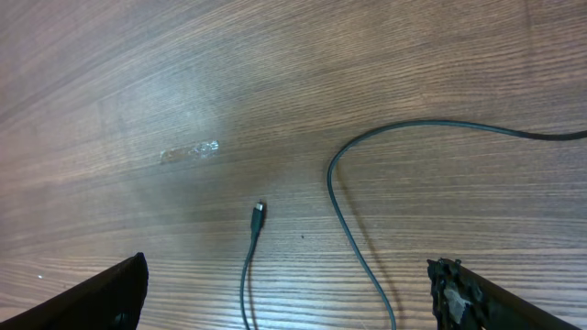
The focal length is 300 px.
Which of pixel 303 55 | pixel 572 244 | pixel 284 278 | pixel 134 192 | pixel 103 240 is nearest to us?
pixel 572 244

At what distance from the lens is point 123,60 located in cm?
38.6

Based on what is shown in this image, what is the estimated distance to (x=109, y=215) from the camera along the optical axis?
1.369ft

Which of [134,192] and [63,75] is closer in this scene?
[134,192]

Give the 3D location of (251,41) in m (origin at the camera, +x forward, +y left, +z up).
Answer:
(0.309, 0.041, 0.127)

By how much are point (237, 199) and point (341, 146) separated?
0.130 m

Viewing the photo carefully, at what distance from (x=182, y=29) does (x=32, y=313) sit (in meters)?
0.348

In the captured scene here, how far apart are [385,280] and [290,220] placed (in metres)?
0.105

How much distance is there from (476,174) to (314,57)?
0.174 metres

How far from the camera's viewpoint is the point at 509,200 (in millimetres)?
228

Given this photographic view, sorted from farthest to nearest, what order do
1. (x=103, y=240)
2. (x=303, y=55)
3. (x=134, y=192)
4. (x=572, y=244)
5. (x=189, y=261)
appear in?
(x=103, y=240), (x=134, y=192), (x=189, y=261), (x=303, y=55), (x=572, y=244)

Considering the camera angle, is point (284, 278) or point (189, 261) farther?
point (189, 261)

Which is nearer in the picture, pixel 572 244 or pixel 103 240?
pixel 572 244

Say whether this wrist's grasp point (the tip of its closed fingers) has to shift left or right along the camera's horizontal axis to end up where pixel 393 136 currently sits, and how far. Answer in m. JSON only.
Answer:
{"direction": "right", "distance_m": 0.089}

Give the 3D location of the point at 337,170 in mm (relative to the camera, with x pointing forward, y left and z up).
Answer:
(281, -44, -7)

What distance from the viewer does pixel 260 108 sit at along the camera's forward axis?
30.9 cm

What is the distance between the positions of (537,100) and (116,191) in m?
0.472

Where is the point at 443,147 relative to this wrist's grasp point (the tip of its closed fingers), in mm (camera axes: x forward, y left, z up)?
(149, -126, 49)

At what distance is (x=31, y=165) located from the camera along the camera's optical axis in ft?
1.600

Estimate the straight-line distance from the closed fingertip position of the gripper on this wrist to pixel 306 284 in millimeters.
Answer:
225

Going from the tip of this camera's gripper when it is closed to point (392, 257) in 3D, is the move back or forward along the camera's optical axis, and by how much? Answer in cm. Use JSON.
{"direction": "forward", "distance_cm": 17.2}

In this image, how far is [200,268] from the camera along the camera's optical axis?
1.171 feet

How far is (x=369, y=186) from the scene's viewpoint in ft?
0.888

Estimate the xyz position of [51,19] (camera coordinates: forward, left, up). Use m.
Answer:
(0.442, 0.358, 0.216)

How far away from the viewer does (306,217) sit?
297 mm

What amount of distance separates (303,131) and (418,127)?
105mm

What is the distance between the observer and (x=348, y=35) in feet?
0.883
